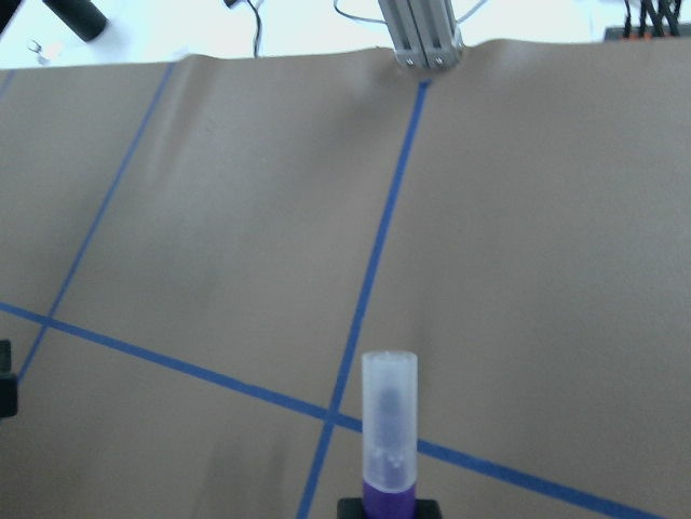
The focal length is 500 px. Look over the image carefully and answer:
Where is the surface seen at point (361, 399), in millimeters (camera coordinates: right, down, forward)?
(13, 123, 433)

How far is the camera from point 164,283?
58.1 cm

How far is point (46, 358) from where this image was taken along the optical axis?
1.975 ft

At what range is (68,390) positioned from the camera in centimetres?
56.7

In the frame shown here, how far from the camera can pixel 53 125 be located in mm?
824

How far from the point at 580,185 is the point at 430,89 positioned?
0.652 feet

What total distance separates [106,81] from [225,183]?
375 millimetres

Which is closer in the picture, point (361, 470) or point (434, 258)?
point (361, 470)

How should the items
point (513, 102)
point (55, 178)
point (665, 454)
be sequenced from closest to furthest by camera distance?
point (665, 454) < point (513, 102) < point (55, 178)

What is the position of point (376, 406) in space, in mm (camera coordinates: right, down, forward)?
(10, 48, 160)

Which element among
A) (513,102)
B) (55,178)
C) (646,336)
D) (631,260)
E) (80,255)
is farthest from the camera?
(55,178)

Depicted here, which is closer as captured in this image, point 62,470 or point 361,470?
point 361,470

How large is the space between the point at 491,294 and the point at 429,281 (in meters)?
0.057

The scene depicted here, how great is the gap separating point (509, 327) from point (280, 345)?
21.5 cm

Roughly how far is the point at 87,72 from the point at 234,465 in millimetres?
729

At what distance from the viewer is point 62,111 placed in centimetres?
83.2

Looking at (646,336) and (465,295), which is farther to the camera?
(465,295)

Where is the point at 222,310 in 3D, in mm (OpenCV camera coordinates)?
(-131, 57, 533)

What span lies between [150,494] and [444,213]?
0.387 meters

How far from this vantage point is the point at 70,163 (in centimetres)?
75.9

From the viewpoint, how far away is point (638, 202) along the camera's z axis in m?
0.417

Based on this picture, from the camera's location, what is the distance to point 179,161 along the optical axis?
665 millimetres

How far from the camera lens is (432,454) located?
0.392 meters
